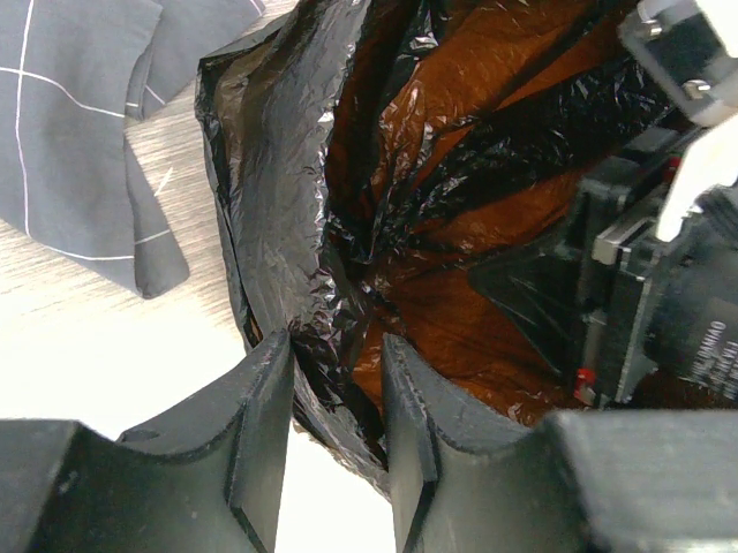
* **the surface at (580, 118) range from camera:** 253 millimeters.
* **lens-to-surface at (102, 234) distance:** 290 millimeters.
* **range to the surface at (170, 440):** 66 millimeters.
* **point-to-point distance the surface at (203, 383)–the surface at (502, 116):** 263 millimeters.
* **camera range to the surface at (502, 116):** 286 millimeters.
